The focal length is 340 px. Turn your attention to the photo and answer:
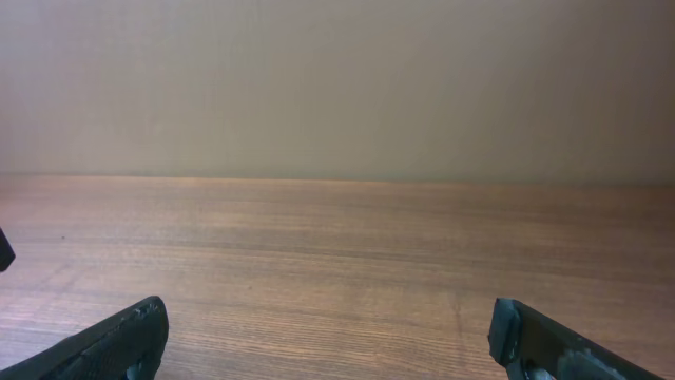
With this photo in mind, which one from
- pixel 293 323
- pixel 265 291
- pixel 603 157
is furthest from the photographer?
pixel 603 157

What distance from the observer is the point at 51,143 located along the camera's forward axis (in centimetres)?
71.9

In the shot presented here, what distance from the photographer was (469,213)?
20.13 inches

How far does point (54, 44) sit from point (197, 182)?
1.175 feet

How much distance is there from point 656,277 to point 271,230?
1.514 feet

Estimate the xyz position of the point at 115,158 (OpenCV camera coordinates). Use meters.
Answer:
(-0.460, -0.064, 0.715)

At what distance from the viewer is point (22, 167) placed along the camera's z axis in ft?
2.48

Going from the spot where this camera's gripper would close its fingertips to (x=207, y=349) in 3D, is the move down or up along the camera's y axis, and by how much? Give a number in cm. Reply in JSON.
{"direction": "down", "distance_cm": 11.2}

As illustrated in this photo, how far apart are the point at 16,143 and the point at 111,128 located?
241mm

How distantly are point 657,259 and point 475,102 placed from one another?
317 millimetres

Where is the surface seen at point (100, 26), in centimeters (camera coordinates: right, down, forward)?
(-41.4, -28.8, 60.1)

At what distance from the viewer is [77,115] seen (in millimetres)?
683

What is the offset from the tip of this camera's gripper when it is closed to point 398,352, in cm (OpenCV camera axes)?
(5.7, 10.9, 20.6)

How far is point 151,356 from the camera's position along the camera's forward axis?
8.6 cm

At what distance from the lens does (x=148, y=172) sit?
718mm

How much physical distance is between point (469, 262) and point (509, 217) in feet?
0.45

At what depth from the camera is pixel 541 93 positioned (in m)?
0.55

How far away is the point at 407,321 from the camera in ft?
1.09

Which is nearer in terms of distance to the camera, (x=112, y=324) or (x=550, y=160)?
(x=112, y=324)

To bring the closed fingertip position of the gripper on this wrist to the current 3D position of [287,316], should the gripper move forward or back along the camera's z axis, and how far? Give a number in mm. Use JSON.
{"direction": "forward", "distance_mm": 250}

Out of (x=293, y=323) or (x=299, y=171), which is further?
(x=299, y=171)

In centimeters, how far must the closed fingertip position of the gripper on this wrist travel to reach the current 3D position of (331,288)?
29.3

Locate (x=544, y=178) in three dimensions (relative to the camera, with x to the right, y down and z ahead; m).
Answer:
(0.375, -0.018, 0.605)

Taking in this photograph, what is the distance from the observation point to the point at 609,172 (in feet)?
1.91

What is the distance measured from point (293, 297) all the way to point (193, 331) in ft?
0.34

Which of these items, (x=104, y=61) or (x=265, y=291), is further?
(x=104, y=61)

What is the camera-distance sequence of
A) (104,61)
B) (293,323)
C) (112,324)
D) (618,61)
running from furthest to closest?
(104,61)
(618,61)
(293,323)
(112,324)
